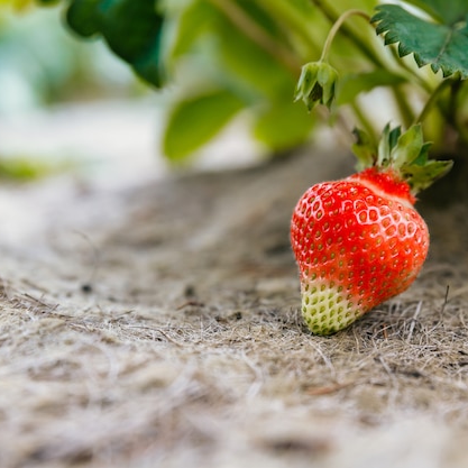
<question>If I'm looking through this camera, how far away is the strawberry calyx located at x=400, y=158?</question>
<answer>0.218 m</answer>
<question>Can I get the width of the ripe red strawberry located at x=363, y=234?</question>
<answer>0.029 m</answer>
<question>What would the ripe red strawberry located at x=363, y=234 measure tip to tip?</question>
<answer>0.048 m</answer>
